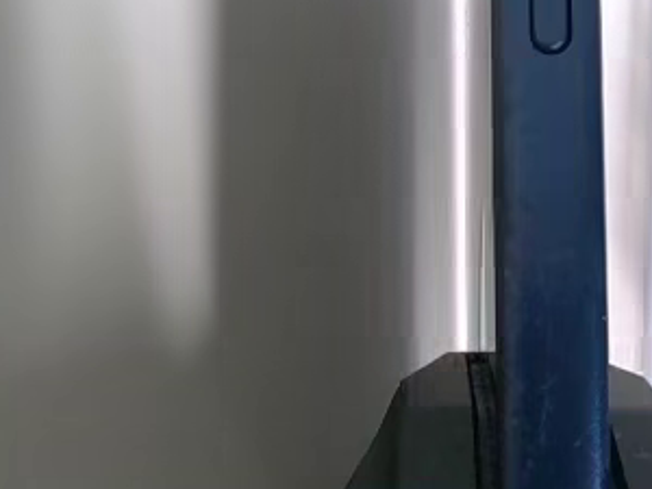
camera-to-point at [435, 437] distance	75 mm
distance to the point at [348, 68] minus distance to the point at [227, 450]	27 mm
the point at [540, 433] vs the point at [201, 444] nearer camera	The point at [540, 433]
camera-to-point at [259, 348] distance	100 mm
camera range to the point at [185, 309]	93 mm
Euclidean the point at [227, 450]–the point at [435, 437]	29 mm
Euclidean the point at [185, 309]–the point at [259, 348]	11 mm
